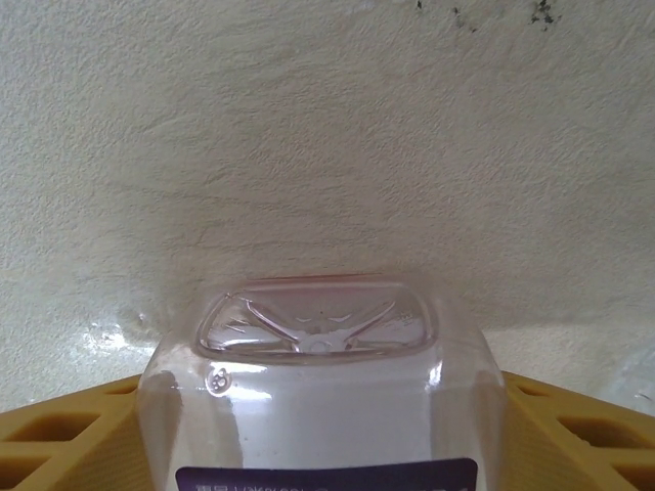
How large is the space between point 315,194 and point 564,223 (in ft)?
0.201

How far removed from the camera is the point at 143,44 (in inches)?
3.31

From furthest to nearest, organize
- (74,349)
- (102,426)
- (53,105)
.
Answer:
(74,349), (53,105), (102,426)

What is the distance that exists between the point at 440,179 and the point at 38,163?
93mm

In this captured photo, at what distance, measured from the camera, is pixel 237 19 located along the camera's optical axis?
0.083 metres

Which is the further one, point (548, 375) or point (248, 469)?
point (548, 375)

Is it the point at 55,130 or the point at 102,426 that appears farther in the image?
the point at 55,130

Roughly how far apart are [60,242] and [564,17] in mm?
125

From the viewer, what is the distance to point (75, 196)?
3.72 inches

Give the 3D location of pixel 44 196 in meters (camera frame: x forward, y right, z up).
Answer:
(0.094, -0.066, 0.011)

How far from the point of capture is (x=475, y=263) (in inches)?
3.99

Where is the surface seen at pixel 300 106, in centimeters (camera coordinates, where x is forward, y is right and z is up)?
(8.9, -0.5, 3.0)

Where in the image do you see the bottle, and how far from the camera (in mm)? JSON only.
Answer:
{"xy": [318, 410], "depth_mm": 72}

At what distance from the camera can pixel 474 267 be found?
0.102 metres

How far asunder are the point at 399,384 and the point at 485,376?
0.020 m

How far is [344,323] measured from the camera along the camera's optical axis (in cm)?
9.0

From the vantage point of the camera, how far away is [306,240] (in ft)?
0.324

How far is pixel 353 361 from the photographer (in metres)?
0.076
